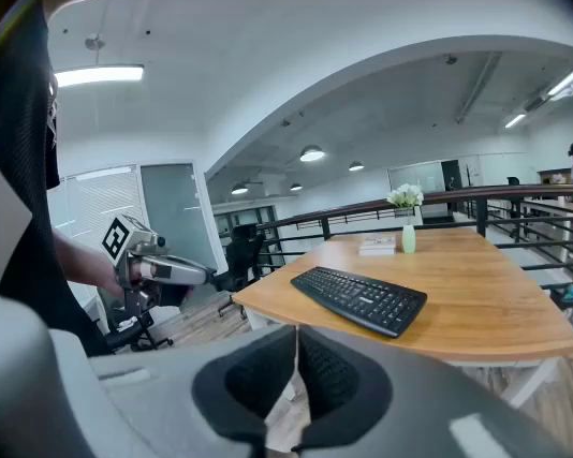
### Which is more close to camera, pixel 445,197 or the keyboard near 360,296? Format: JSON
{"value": "keyboard near 360,296"}

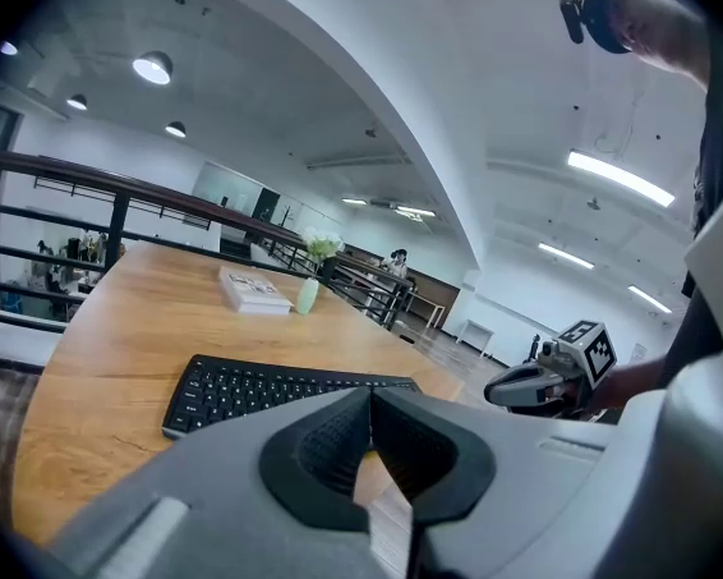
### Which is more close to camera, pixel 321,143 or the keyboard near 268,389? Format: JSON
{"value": "keyboard near 268,389"}

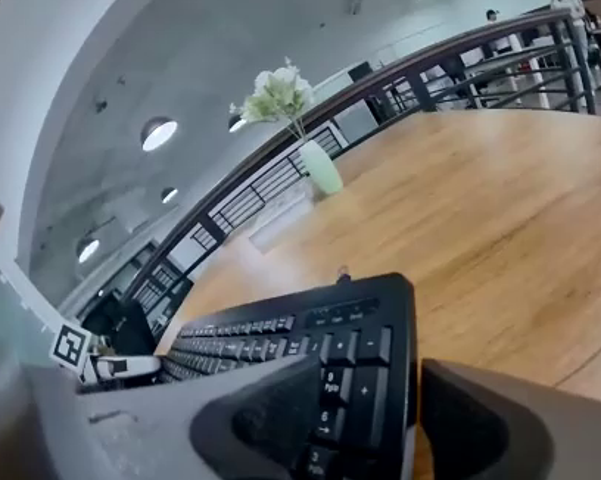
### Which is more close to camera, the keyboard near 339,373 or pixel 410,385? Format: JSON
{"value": "pixel 410,385"}

